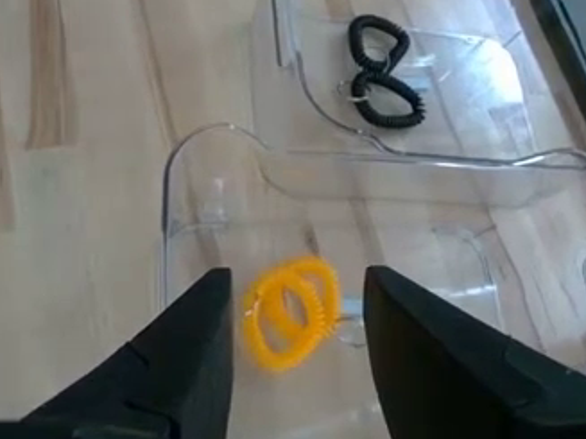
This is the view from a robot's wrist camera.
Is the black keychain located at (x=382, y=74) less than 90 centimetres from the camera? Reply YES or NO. YES
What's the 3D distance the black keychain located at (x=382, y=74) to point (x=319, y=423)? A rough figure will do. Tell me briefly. The Euclidean distance from the black keychain located at (x=382, y=74) to point (x=319, y=423) measures 24 centimetres.
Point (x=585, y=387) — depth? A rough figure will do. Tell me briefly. The distance between the lens and point (x=585, y=387) is 7 centimetres.
